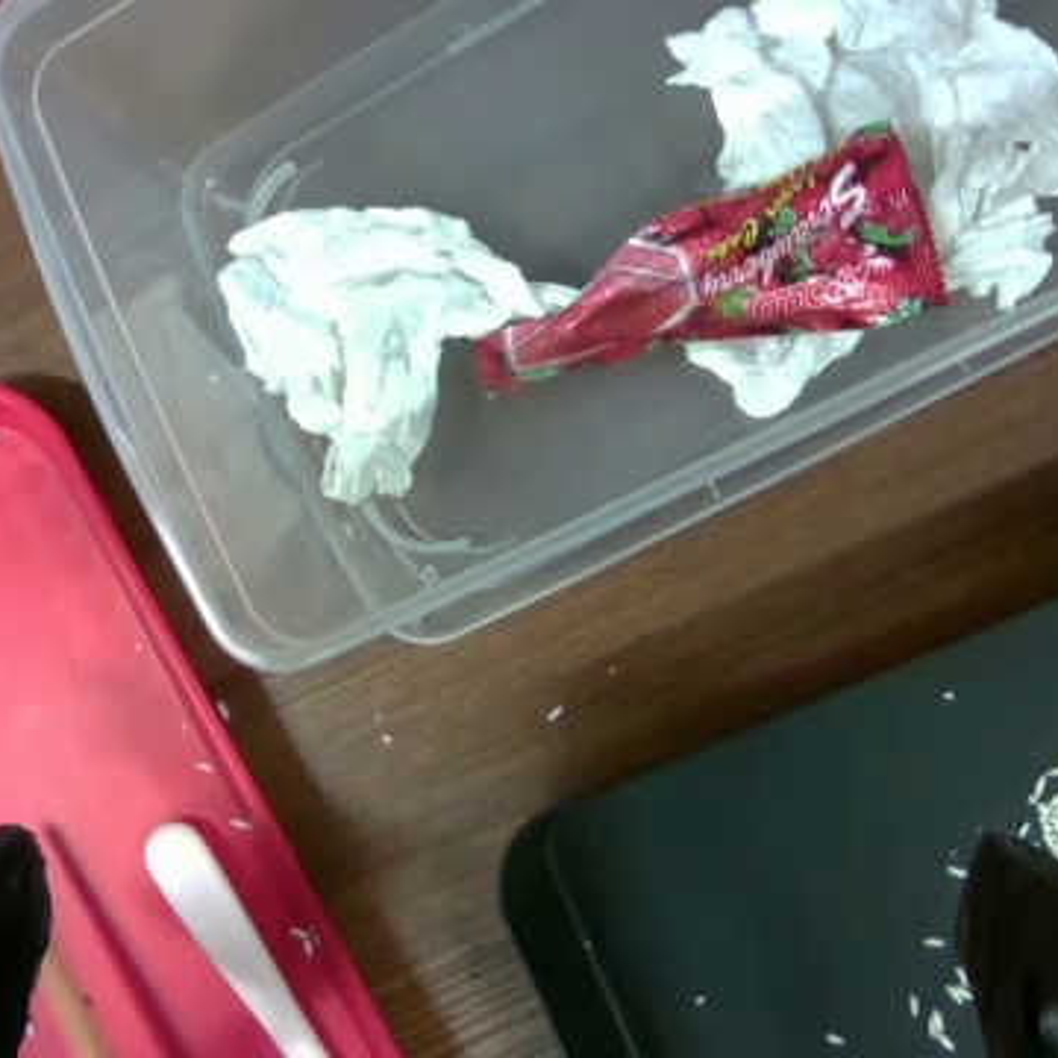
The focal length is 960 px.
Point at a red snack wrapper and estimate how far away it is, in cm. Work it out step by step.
Location: (800, 254)
Endpoints: (480, 358), (920, 211)
Span in the image = sqrt((920 - 480)^2 + (358 - 211)^2) = 464 px
Real span: about 13.2 cm
Depth = focal length * real span / span in the image = 960 * 13.2 / 464 = 27.3 cm
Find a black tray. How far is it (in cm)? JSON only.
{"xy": [730, 894], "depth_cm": 29.9}
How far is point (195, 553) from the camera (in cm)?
22.6
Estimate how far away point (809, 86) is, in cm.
28.3
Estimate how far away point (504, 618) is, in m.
0.31
